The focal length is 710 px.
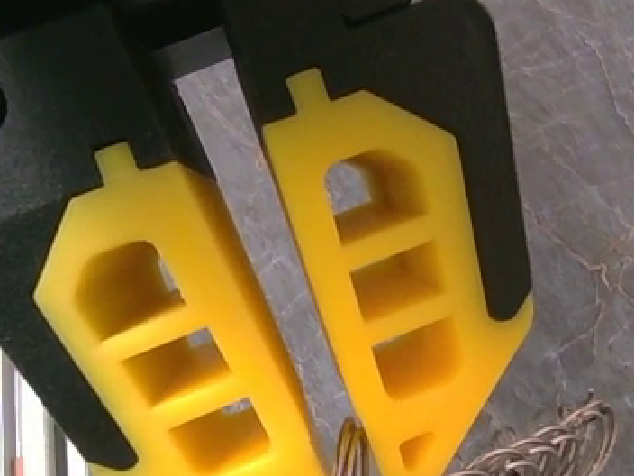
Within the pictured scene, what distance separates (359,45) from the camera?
0.239 ft

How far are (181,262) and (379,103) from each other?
0.089 feet

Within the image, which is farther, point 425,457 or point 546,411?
point 546,411

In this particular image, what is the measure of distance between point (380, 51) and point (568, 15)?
38.8 centimetres

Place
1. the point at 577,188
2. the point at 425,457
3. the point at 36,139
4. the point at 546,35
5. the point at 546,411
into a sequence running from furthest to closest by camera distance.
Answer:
the point at 546,35 → the point at 577,188 → the point at 546,411 → the point at 425,457 → the point at 36,139

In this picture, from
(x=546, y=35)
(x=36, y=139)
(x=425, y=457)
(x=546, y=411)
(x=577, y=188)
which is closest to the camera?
(x=36, y=139)

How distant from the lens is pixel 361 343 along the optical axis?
0.282 ft

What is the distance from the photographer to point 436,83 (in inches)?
2.98

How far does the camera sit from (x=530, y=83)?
1.289 feet

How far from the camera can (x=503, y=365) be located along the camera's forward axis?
0.091 m

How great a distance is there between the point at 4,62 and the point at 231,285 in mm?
32

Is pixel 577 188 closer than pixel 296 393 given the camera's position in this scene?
No

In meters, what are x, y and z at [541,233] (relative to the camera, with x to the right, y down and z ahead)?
(0.112, -0.002, 0.349)

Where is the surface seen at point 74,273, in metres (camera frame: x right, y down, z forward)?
(-0.026, 0.004, 0.076)

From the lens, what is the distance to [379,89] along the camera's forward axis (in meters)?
0.075

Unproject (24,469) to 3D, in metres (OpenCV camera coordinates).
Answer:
(-0.124, 0.098, 0.295)

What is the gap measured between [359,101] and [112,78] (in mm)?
25

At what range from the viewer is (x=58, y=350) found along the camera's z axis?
7.9cm

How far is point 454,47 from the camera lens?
75 millimetres

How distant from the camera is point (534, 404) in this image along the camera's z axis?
30.8 cm

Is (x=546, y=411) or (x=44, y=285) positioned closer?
(x=44, y=285)

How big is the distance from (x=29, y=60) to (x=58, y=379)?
0.114ft

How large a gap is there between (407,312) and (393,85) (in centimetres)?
2.7
